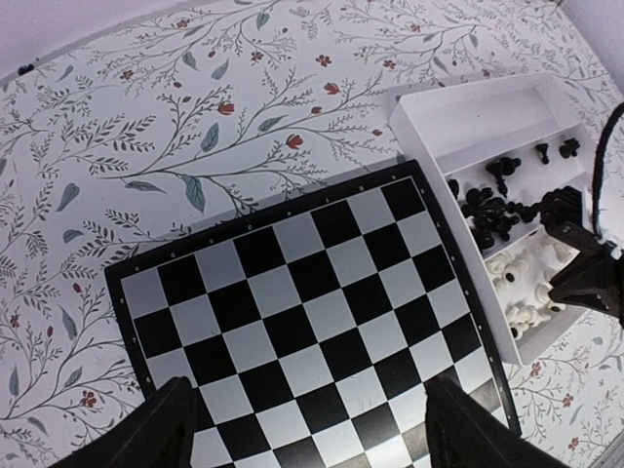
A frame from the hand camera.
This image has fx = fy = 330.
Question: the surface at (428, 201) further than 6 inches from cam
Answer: yes

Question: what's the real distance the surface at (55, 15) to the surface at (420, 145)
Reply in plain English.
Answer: The actual distance between the surface at (55, 15) and the surface at (420, 145) is close to 17.6 inches.

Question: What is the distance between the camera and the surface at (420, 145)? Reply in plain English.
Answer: The camera's distance to the surface at (420, 145) comes out to 10.6 inches.

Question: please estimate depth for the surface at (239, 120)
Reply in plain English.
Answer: The scene depth at the surface at (239, 120) is 11.5 inches.

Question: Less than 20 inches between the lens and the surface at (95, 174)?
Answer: yes

